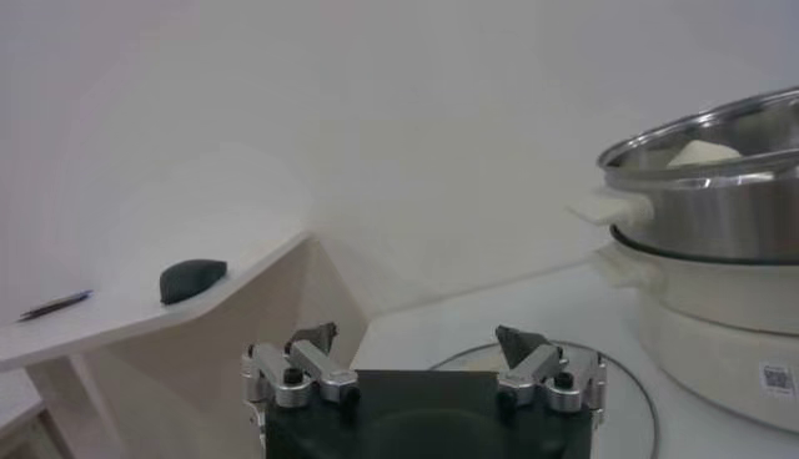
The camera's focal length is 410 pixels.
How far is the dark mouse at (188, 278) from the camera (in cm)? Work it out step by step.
True size ≈ 8.8 cm
Edges: (160, 288), (226, 266)
Size in the image = √((226 − 160)² + (288 − 266)²) = 70 px
Distance from the camera = focal length × true size / size in the image = 410 × 8.8 / 70 = 51.5 cm
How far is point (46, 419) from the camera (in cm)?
103.9
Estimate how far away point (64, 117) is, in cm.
79.9
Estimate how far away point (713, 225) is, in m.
0.296
